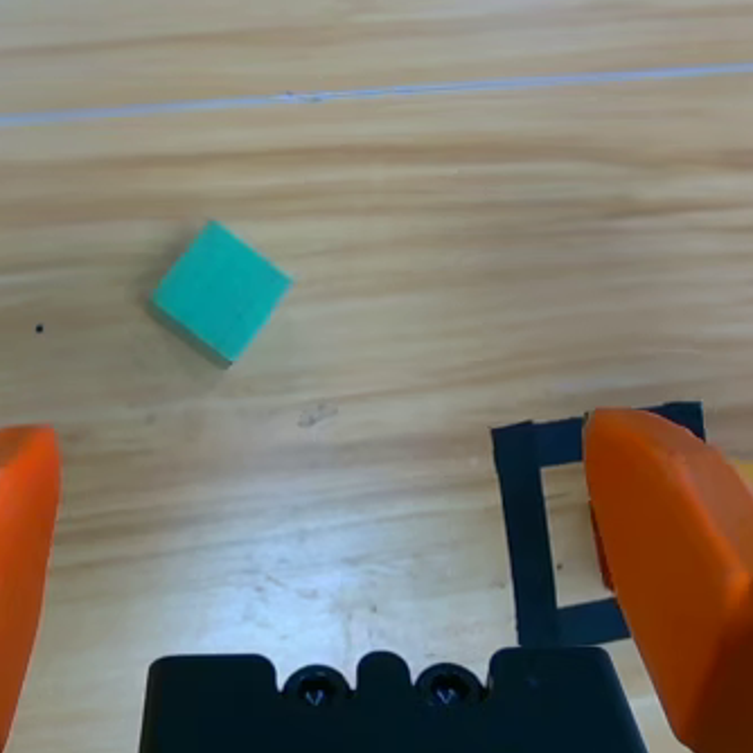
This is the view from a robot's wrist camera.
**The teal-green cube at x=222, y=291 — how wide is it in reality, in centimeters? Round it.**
About 4 cm.

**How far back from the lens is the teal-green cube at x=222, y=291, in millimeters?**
About 339 mm.

